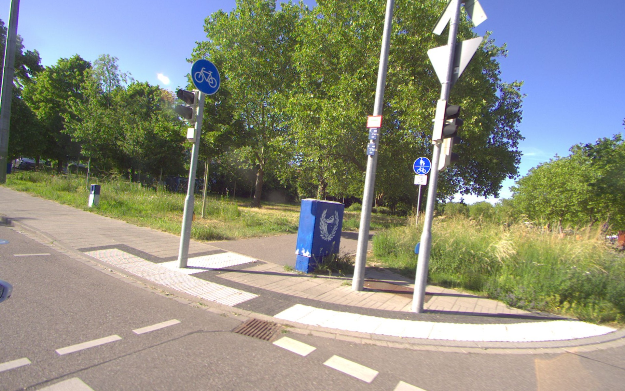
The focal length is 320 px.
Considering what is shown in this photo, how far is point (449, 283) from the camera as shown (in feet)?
21.6

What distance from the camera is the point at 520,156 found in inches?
910

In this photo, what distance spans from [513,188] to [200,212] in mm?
59031

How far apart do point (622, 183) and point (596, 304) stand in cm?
2893

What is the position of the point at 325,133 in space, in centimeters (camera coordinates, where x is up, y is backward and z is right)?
(290, -1372, 50)

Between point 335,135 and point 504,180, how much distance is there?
2092 cm

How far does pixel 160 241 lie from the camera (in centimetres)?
793

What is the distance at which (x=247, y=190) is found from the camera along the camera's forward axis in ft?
143

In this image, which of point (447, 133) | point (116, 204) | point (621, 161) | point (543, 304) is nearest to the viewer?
point (447, 133)

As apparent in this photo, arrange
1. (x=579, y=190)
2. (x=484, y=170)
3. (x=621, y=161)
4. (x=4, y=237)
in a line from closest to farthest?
(x=4, y=237) < (x=484, y=170) < (x=621, y=161) < (x=579, y=190)

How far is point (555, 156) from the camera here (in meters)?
56.2

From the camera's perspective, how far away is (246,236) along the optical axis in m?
9.63

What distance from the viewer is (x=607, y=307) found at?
5539 millimetres

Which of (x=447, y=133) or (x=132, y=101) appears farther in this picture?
(x=132, y=101)

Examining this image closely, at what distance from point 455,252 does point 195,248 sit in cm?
608

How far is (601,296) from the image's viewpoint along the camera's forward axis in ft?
19.8

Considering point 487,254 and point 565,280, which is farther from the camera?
point 487,254

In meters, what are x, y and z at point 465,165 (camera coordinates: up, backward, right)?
(2.57, -21.80, 10.32)

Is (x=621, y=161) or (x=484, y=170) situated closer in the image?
(x=484, y=170)

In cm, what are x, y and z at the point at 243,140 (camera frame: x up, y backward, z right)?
(228, -1204, -265)

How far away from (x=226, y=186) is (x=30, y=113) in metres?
20.2

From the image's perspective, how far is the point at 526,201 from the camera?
166 feet

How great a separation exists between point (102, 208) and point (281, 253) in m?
8.11
